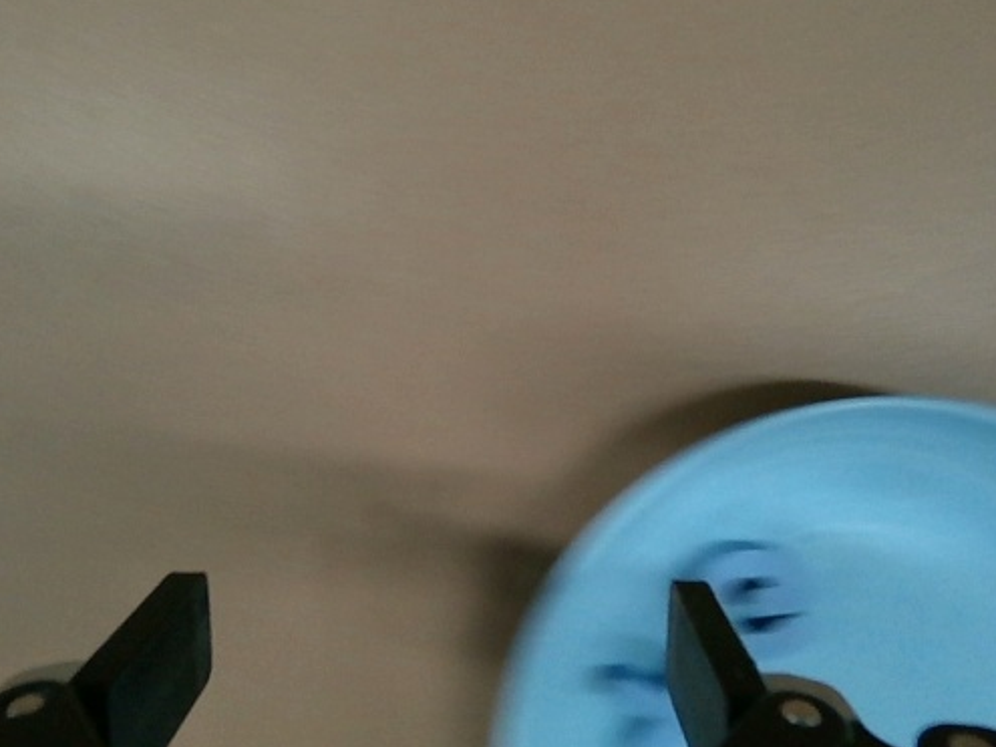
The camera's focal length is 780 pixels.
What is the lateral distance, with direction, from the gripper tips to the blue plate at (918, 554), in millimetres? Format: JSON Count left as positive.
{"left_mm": -131}
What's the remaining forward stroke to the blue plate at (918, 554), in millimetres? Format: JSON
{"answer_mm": 54}
